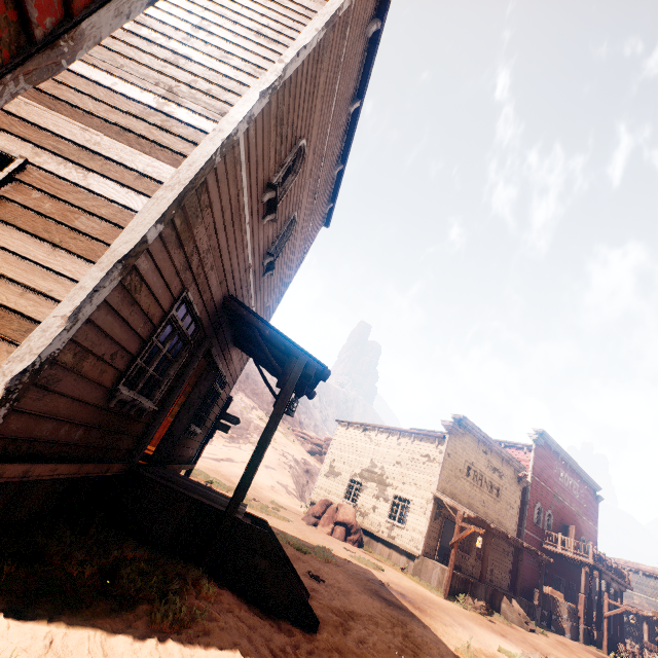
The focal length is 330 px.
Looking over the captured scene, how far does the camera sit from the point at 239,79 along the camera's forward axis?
13.5 feet

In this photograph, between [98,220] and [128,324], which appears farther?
[128,324]

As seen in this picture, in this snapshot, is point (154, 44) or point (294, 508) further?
point (294, 508)

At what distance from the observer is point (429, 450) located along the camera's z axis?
19.8 meters

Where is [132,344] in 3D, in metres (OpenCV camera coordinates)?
(-2.25, 0.18, 3.76)

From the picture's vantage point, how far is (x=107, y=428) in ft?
13.2

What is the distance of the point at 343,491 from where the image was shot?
895 inches

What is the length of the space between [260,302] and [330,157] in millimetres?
4666

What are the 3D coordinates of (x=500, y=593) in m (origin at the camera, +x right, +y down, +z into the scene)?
(8.76, 13.54, 16.83)

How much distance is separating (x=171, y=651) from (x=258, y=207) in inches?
220

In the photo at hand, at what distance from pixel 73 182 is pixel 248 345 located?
5094mm

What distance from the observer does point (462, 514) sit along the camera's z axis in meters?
16.3

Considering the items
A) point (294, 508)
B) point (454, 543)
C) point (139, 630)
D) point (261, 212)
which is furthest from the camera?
point (294, 508)

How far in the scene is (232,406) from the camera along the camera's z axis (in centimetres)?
4634

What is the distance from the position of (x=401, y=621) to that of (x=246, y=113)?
1039 centimetres

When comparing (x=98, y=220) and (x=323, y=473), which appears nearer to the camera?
(x=98, y=220)

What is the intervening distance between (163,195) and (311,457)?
1907 inches

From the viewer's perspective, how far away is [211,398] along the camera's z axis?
28.5 feet

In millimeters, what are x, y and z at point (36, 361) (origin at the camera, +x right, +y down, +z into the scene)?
(-2249, 249, 2529)

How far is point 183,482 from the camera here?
575 centimetres

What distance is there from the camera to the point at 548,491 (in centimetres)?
2708

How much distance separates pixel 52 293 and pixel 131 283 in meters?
0.64

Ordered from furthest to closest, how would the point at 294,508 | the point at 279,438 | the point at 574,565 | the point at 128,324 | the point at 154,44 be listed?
the point at 279,438 → the point at 574,565 → the point at 294,508 → the point at 154,44 → the point at 128,324
